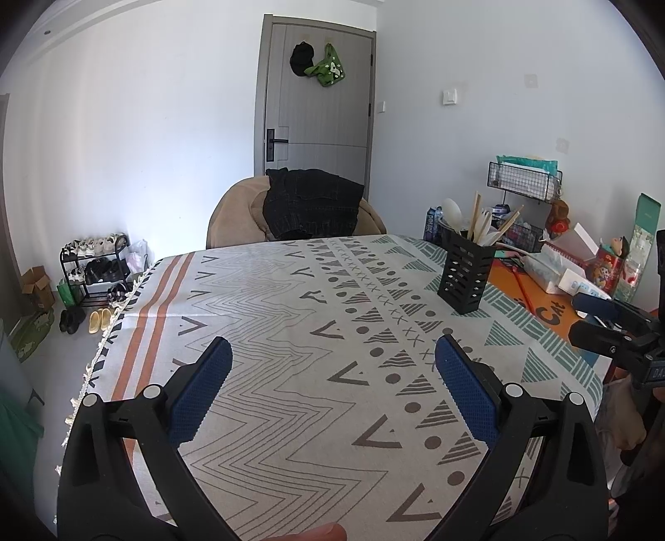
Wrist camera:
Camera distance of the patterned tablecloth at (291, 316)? 368 millimetres
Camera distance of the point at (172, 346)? 283 millimetres
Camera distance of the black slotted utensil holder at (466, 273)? 373 millimetres
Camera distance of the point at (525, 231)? 665 millimetres
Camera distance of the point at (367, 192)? 1987 millimetres
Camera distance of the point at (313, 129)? 1644 millimetres
